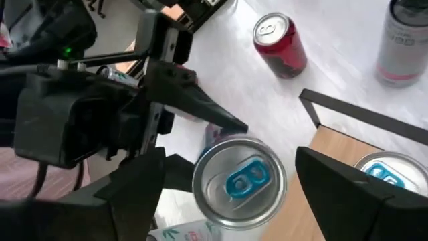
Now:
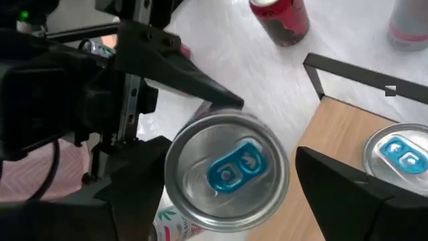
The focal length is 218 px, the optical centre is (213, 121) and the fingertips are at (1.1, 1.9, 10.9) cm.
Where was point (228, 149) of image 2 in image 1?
[241, 165]
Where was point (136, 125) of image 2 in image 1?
[155, 143]
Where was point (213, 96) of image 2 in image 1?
[225, 121]
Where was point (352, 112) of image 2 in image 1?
[345, 140]
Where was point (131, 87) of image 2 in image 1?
[155, 112]
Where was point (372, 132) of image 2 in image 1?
[360, 157]
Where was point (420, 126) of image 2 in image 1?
[400, 154]
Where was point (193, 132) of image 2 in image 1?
[215, 152]
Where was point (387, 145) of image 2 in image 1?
[371, 169]
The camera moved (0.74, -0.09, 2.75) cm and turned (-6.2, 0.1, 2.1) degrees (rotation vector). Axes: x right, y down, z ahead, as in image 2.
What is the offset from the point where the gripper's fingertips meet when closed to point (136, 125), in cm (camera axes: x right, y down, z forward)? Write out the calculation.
In image 1: (155, 143)
Lens distortion: small
Corrected for the turn = (155, 143) rotated by (6.2, -0.1, -2.1) degrees = (155, 121)
Shift in x = 155 - 136 = 19 px
Pixels from centre = 155 - 213 = -58 px
Depth = (focal length · move right - pixels from centre · move ahead) / shift = (218 · 0.74 - (-58) · 2.75) / 19 = (161.32 - (-159.5)) / 19 = 320.82 / 19 = 16.9 cm
Right of the camera = (x - centre x) · depth / focal length = (136 - 213) · 16.9 / 218 = -6.0 cm
Down from the camera = (y - centre y) · depth / focal length = (125 - 121) · 16.9 / 218 = 0.3 cm
Offset = (right, down, depth) - fingertips = (-6.0, 0.3, 16.9) - (1.1, 1.9, 10.9) = (-7.1, -1.6, 6.0) cm
Between the fingers? no
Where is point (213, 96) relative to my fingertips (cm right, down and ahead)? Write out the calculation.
In image 1: (225, 121)
Lens distortion: small
Corrected for the turn = (225, 121) rotated by (6.2, -0.1, -2.1) degrees = (224, 97)
Shift in x = 224 - 213 = 11 px
Pixels from centre = 224 - 213 = 11 px
Depth = (focal length · move right - pixels from centre · move ahead) / shift = (218 · 0.74 - 11 · 2.75) / 11 = (161.32 - 30.25) / 11 = 131.07 / 11 = 11.9 cm
Right of the camera = (x - centre x) · depth / focal length = (213 - 213) · 11.9 / 218 = 0.0 cm
Down from the camera = (y - centre y) · depth / focal length = (96 - 121) · 11.9 / 218 = -1.4 cm
Offset = (right, down, depth) - fingertips = (0.0, -1.4, 11.9) - (1.1, 1.9, 10.9) = (-1.1, -3.3, 1.0) cm
Between the fingers? no
